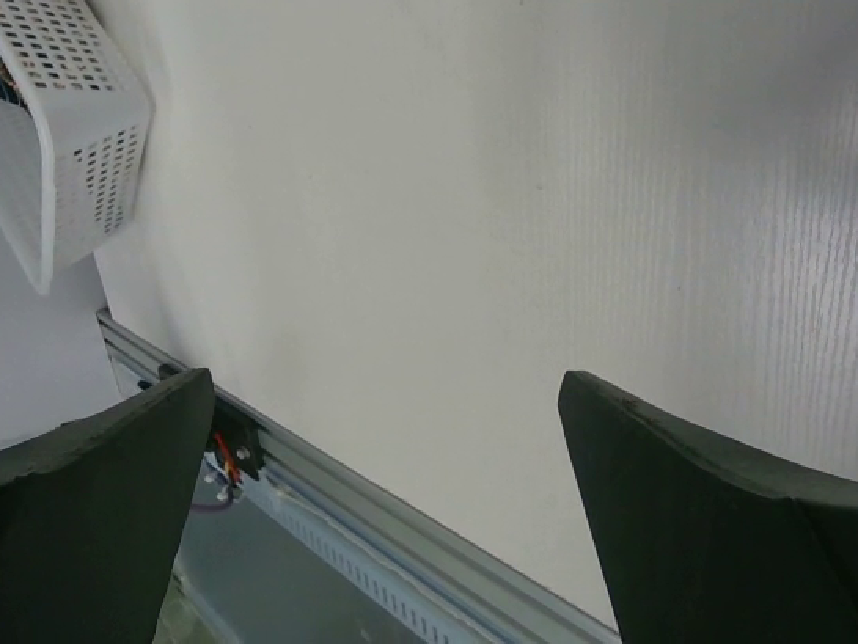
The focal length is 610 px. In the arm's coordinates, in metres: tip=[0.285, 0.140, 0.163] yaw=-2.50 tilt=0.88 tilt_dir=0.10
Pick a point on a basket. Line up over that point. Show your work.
Basket: pixel (69, 128)
Going straight down, the gripper lands at: (661, 203)
Offset right in the image: about -0.393 m
Offset up in the image: about -0.015 m, after correcting for the viewing angle (in raw pixels, the point is above the landing spot)
Image right, in the arm's axes = (cos(yaw), sin(yaw)) = (cos(-2.50), sin(-2.50)) = (-0.801, -0.598)
Image up, in the arm's axes = (-sin(yaw), cos(yaw)) = (0.598, -0.801)
Move = offset right * image right + offset up * image up = -0.393 * (-0.801, -0.598) + (-0.015) * (0.598, -0.801) = (0.306, 0.247) m
New position = tip + move = (0.285, 0.140) + (0.306, 0.247) = (0.591, 0.387) m
Distance to move = sqrt(0.306^2 + 0.247^2) = 0.393 m
Lined up before the move (within 0.02 m)? 0.393 >= 0.02, so no
